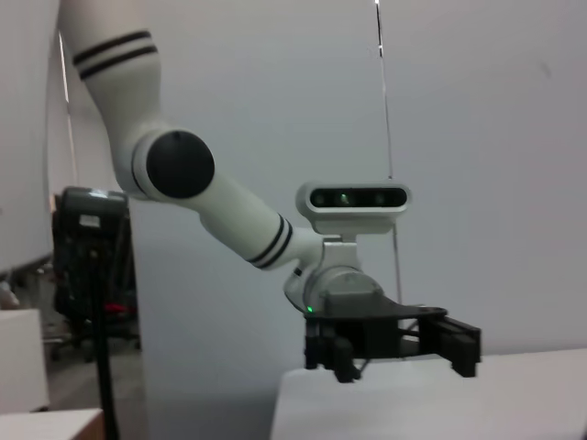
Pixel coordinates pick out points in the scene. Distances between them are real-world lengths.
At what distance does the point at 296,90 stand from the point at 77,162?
293.8cm

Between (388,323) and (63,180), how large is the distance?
3.32m

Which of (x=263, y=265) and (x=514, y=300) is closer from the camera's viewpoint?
(x=263, y=265)

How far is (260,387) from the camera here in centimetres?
94.5

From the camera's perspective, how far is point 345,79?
88.5cm

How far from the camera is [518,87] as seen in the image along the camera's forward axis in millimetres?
863

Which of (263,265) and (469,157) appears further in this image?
(469,157)

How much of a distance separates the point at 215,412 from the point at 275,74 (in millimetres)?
575

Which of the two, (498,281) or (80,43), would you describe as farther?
(498,281)

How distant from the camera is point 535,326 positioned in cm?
90.2

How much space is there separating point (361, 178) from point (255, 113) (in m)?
0.20

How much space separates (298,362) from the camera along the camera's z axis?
36.88 inches

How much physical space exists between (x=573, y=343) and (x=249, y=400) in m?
0.54

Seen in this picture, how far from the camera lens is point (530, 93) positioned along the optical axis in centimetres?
86.3

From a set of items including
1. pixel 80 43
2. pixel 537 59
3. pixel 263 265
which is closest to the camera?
pixel 80 43

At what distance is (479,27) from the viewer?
33.82 inches

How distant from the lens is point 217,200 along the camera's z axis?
1.825 ft

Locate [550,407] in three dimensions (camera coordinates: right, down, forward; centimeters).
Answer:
(32.4, 24.1, 72.4)

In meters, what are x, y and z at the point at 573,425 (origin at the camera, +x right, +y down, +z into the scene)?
(0.330, 0.246, 0.674)

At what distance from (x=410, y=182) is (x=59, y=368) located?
2.59 metres

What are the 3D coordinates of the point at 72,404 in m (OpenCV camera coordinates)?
(-0.957, 0.776, 2.370)

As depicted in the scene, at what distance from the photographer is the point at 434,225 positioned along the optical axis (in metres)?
0.90

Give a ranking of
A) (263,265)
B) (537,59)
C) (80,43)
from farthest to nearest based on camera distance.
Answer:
(537,59), (263,265), (80,43)
